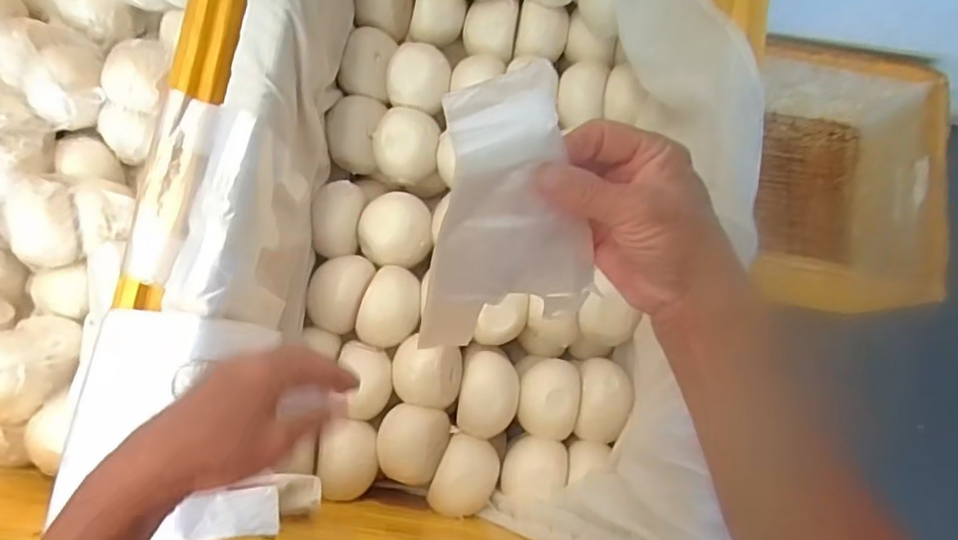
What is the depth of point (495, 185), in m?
0.310
